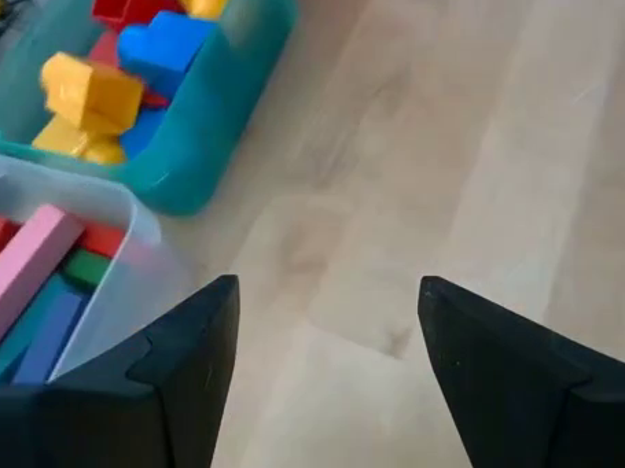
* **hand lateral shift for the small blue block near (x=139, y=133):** 9.3 cm to the left
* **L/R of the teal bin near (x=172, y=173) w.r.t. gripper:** left
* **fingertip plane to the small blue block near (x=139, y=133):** 15.1 cm
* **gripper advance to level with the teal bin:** 11.6 cm
